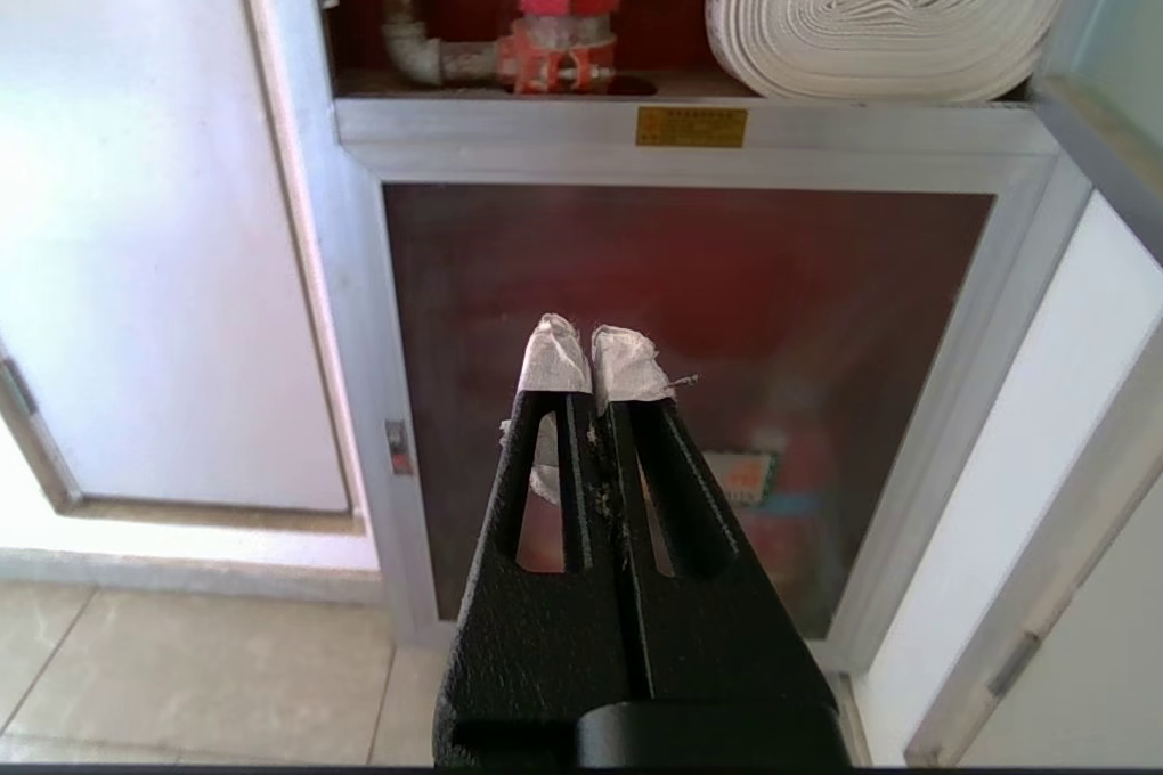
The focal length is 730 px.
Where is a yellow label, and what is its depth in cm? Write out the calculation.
Position in the image: (676, 125)
Endpoints: (636, 126), (745, 127)
Apparent span = √((745 - 636)² + (127 - 126)²) = 109 px
Physical span ≈ 9.3 cm
Depth = focal length × physical span / apparent span = 730 × 9.3 / 109 = 62.3 cm
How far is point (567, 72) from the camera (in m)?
0.648
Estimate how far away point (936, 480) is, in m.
0.832
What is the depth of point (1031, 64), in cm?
58.4
